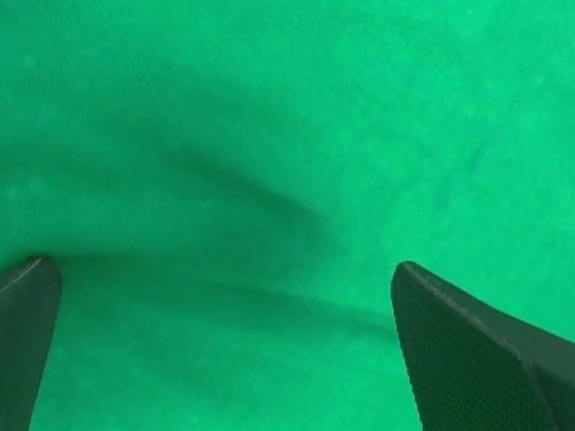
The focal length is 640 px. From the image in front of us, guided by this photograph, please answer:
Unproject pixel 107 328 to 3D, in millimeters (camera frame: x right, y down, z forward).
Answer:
(-44, 28, 154)

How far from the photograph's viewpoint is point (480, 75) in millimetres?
176

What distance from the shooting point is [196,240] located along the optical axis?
0.155 m

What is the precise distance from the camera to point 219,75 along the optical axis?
14.7 centimetres

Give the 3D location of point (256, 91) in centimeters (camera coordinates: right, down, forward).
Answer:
(-0.8, -3.0, 15.2)

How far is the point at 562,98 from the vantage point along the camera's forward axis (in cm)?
18.9

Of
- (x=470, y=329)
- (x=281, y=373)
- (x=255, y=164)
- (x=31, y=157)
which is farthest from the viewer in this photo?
(x=281, y=373)

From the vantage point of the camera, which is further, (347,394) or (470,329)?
(347,394)

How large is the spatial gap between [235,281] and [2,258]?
5.7 cm

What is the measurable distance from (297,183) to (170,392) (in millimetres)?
64

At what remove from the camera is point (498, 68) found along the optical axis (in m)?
0.177

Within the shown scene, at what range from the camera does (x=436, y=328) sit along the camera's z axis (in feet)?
0.397

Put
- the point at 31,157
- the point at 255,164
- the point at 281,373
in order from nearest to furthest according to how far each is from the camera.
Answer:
the point at 31,157 < the point at 255,164 < the point at 281,373

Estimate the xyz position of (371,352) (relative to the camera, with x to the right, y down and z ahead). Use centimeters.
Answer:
(2.4, 3.9, 18.8)

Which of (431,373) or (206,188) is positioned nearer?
(431,373)

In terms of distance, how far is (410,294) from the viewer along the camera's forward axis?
0.138m

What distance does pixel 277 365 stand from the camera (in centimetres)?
17.7

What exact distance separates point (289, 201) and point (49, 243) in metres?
0.060

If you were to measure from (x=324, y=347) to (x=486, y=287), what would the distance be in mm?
55

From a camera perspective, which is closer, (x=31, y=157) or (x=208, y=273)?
(x=31, y=157)

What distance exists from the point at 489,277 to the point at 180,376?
3.82 inches

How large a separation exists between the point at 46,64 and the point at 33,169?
2.3 centimetres

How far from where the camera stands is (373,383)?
191 mm
